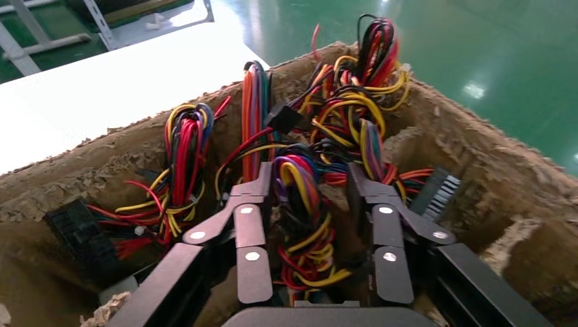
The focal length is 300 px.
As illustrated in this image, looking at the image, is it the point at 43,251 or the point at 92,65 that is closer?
the point at 43,251

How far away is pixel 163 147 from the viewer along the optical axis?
0.684ft

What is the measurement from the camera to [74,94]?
0.667 meters

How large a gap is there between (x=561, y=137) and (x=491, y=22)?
107.1cm

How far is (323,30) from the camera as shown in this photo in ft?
6.792

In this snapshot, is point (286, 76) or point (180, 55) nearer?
point (286, 76)

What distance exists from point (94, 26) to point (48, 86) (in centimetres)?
93.1

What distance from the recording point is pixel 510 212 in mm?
195

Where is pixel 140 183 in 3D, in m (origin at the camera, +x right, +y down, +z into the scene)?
(-0.097, 0.011, 0.190)

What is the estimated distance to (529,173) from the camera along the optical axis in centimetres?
18.3

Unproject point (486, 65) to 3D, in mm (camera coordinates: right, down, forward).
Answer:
(1154, -602, 1741)

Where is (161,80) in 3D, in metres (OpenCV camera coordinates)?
(-0.301, -0.201, 0.686)

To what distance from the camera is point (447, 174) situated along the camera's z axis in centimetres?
21.3

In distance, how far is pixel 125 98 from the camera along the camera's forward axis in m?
0.651

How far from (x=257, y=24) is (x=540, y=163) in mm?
2312

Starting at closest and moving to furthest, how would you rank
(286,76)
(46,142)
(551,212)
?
(551,212) → (286,76) → (46,142)

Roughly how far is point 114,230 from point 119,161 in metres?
0.051

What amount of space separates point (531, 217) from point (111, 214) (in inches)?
10.94

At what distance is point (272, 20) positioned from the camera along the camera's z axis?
221.4cm

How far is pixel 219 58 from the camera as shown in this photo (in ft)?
2.368

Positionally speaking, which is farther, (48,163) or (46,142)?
(46,142)

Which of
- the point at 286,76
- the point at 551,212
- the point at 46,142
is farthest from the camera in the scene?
the point at 46,142

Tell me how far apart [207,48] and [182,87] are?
159 millimetres
